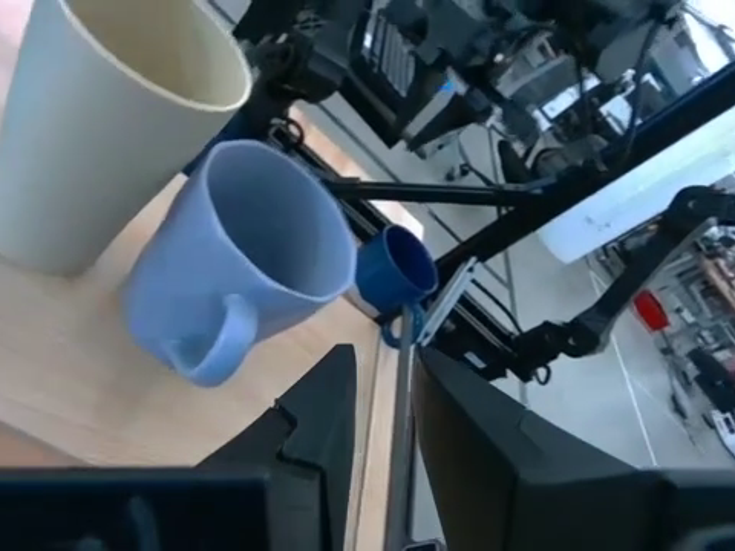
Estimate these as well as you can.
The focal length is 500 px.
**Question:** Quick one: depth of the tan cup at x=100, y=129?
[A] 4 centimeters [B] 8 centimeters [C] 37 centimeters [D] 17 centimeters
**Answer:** [D]

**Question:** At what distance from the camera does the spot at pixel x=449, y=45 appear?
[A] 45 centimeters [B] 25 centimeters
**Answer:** [A]

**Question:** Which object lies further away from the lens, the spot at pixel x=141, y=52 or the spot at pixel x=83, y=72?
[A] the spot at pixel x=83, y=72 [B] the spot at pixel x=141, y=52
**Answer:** [B]

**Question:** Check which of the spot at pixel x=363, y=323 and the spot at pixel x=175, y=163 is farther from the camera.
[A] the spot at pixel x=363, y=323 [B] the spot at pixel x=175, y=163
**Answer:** [A]

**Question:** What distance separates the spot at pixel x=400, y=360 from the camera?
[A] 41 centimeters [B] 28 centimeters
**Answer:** [A]

